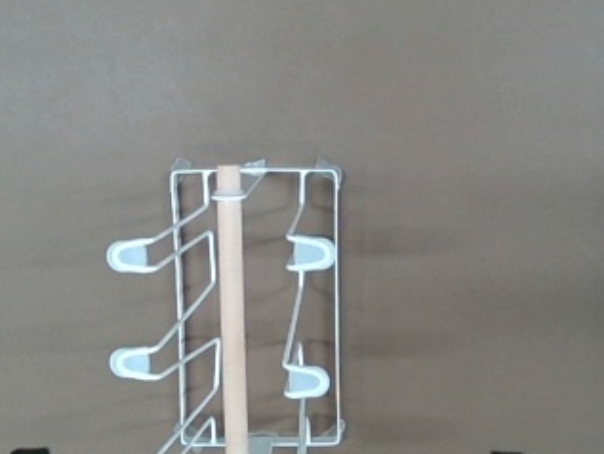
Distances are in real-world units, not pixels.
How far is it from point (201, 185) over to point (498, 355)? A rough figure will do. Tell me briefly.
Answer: approx 28 cm
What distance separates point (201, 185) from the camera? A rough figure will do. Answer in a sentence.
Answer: Its depth is about 59 cm.
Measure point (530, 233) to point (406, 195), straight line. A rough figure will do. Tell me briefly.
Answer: Best guess: 10 cm.
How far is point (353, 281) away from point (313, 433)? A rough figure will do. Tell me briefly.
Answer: Approximately 13 cm.
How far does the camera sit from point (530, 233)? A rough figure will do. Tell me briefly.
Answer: Estimated at 59 cm.
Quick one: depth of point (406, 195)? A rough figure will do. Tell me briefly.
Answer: 59 cm from the camera.
